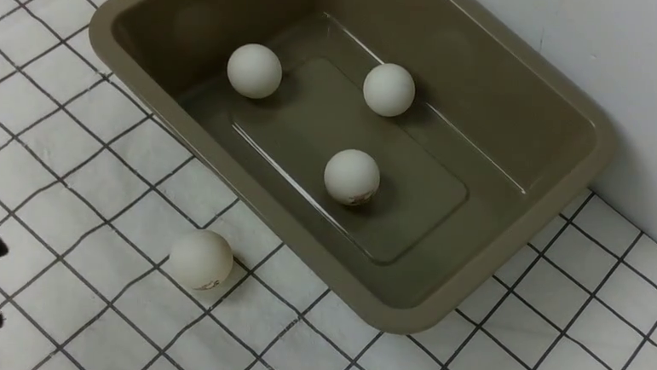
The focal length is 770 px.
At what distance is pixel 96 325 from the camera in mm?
511

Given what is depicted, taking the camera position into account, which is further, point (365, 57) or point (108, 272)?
point (365, 57)

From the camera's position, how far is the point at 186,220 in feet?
1.82

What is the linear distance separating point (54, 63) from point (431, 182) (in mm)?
295

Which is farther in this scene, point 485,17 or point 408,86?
point 408,86

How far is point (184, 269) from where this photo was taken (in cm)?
50.5

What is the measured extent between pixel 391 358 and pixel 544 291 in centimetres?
12.5

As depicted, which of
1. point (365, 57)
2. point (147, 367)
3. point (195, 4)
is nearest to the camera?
point (147, 367)

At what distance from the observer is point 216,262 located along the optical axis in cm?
50.9

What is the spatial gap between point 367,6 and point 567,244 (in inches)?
9.64

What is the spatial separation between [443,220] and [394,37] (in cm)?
15.5

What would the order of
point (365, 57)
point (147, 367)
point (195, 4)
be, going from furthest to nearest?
point (365, 57)
point (195, 4)
point (147, 367)

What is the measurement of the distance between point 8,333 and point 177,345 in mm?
102

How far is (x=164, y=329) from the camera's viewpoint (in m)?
0.51

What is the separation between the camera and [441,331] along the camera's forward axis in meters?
0.52

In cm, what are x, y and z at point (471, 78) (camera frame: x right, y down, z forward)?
(10.7, -8.0, 57.6)

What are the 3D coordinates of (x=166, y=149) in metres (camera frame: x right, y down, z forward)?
(-0.117, -0.025, 0.583)

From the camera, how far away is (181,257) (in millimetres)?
505

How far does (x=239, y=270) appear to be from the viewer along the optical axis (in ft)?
1.76

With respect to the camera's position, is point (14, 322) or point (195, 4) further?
point (195, 4)

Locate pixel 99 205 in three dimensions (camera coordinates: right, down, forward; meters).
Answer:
(-0.157, 0.015, 0.555)

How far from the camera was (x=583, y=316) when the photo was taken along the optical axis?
0.54 metres

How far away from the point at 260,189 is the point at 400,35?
21.1cm
